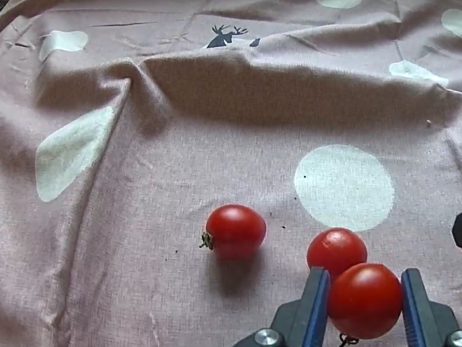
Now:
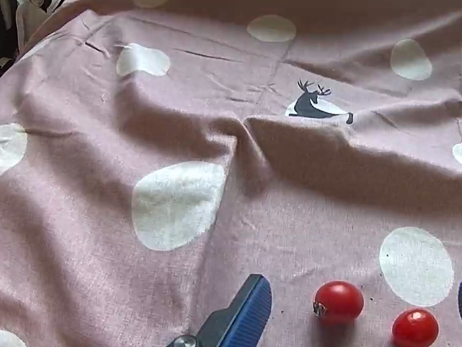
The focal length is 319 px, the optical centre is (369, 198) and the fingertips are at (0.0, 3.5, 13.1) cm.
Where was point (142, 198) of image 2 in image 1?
[42, 157]
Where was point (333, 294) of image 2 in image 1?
[225, 220]
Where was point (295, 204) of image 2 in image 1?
[197, 137]
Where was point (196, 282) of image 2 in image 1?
[73, 222]
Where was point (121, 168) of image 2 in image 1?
[29, 135]
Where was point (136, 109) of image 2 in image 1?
[48, 82]
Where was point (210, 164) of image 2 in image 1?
[102, 109]
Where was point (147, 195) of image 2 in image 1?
[47, 152]
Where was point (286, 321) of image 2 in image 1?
[180, 262]
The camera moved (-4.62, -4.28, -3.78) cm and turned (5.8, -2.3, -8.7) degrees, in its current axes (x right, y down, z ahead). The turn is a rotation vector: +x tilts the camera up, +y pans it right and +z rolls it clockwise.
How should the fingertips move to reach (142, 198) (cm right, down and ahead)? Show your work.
In image 1: (42, 157)
Lens distortion: too large to triangulate
Depth by eye ≈ 16.2 cm
Right of the camera ≈ -14.2 cm
Down from the camera ≈ 0.0 cm
Offset = (right, down, depth) - fingertips = (-14.2, 0.0, 16.2) - (0.0, 3.5, 13.1) = (-14.2, -3.5, 3.1) cm
If I closed now, would that point be between the fingertips? no
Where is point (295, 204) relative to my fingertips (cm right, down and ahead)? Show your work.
In image 1: (197, 137)
Lens distortion: too large to triangulate
Depth by eye ≈ 23.6 cm
Right of the camera = (x - centre x) · depth / focal length = (295 - 369) · 23.6 / 319 = -5.5 cm
Down from the camera = (y - centre y) · depth / focal length = (204 - 198) · 23.6 / 319 = 0.4 cm
Offset = (right, down, depth) - fingertips = (-5.5, 0.4, 23.6) - (0.0, 3.5, 13.1) = (-5.5, -3.1, 10.5) cm
If I closed now, would that point be between the fingertips? no
